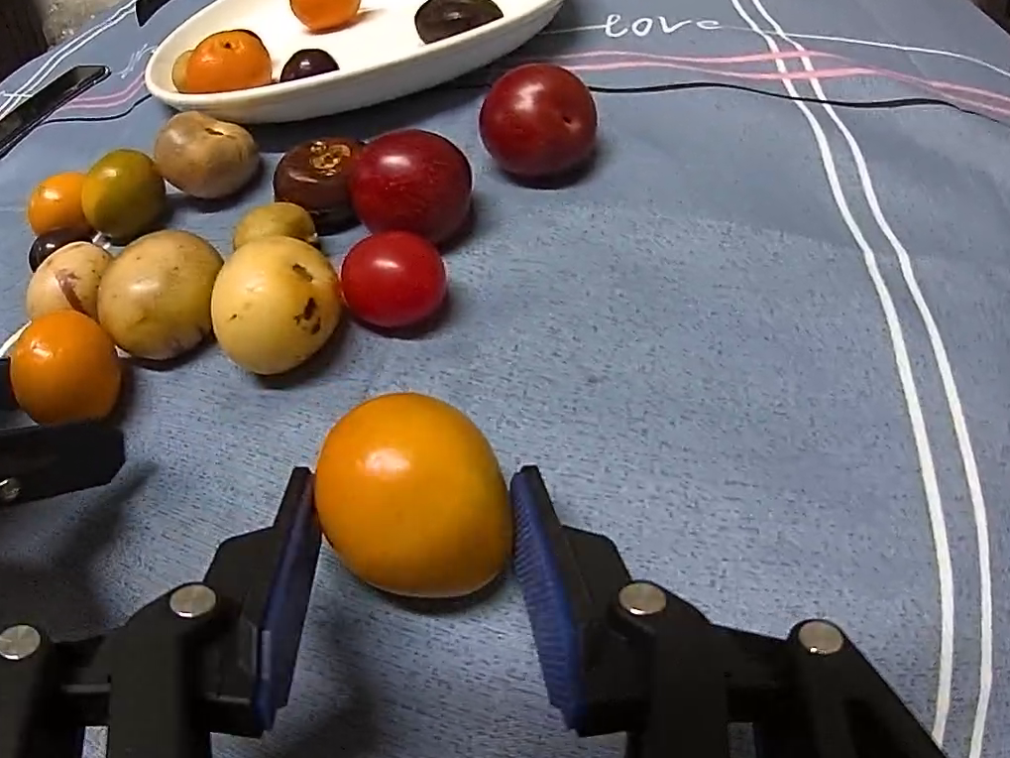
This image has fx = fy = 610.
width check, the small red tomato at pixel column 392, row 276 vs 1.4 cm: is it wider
Yep.
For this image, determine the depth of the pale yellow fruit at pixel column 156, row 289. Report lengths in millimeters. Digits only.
169
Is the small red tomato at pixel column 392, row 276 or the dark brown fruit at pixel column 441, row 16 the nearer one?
small red tomato
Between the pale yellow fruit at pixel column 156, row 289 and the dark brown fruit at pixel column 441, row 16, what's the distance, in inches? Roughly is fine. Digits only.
8
